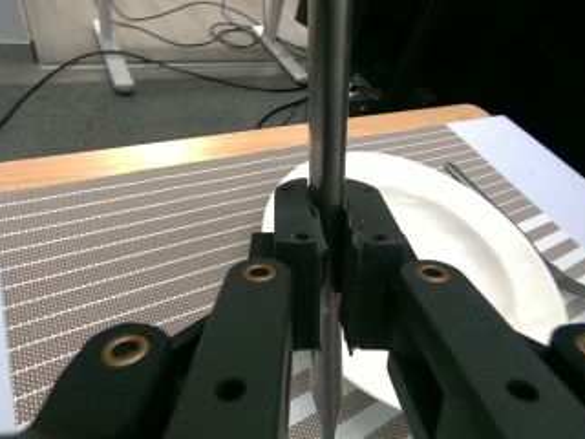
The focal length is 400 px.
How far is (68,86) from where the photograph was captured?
138.8 cm

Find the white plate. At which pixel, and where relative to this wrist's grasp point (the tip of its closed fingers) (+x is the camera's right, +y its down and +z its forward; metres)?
[457, 247], offset (0.124, 0.027, 0.203)

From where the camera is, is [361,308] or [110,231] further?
[110,231]

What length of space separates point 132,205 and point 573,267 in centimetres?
37.4

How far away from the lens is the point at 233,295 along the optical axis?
69mm

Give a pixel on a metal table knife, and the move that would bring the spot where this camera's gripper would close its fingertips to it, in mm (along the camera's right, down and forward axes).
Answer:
(329, 101), offset (2, -22, -19)

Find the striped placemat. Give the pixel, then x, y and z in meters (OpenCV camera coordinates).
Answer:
(139, 247), at (-0.099, 0.018, 0.257)

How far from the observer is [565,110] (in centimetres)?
113.7

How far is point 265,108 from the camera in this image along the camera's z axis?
1592mm

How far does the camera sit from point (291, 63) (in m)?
1.860

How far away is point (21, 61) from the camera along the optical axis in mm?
1357

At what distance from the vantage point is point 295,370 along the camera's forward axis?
22.7cm

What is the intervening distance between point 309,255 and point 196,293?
0.180 m

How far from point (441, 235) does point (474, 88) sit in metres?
1.358

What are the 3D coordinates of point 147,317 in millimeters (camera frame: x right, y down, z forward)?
(-83, 56, 227)

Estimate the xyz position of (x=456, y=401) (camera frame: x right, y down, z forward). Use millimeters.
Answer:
(22, 25, 53)

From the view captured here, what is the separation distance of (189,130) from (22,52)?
60.8 centimetres

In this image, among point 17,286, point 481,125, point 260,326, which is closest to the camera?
point 260,326

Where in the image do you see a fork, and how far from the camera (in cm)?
(584, 289), 32.6 cm

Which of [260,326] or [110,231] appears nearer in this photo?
[260,326]

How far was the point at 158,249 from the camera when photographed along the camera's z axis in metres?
0.260
